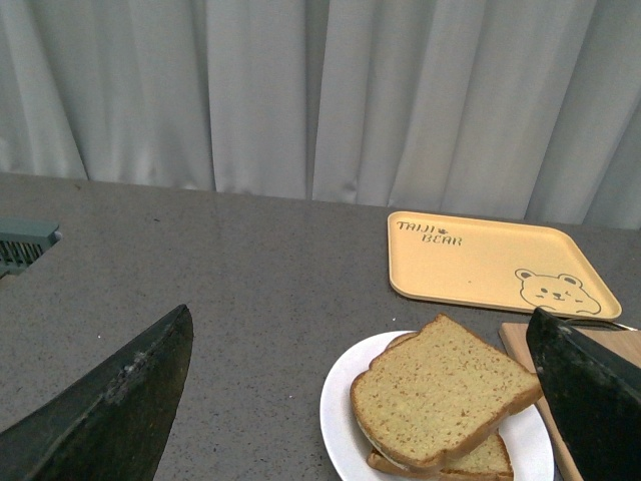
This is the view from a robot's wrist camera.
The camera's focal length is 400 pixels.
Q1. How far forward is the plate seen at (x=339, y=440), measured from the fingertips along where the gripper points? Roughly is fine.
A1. 128 mm.

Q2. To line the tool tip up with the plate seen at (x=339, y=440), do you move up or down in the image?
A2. Down.

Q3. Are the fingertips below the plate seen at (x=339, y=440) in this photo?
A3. No.

